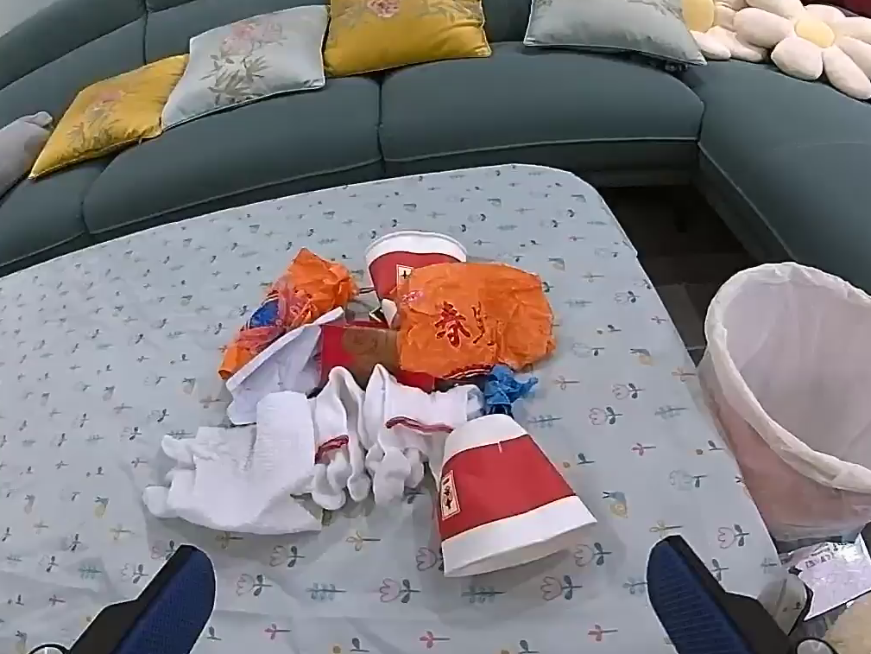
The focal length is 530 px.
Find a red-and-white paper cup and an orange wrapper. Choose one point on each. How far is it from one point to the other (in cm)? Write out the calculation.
Red-and-white paper cup: pixel (508, 507), depth ≈ 29.3 cm
Orange wrapper: pixel (465, 320), depth ≈ 38.3 cm
Offset in the image plane ≈ 11.7 cm
Depth offset = 38.3 - 29.3 = 9.0 cm
Straight-line distance = sqrt(offset in the image plane^2 + depth offset^2) = sqrt(11.7^2 + 9.0^2) = 14.8 cm
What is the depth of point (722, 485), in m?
0.32
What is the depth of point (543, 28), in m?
1.02
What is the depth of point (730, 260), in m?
1.13
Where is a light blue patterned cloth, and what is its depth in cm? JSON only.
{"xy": [43, 394], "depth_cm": 46.3}
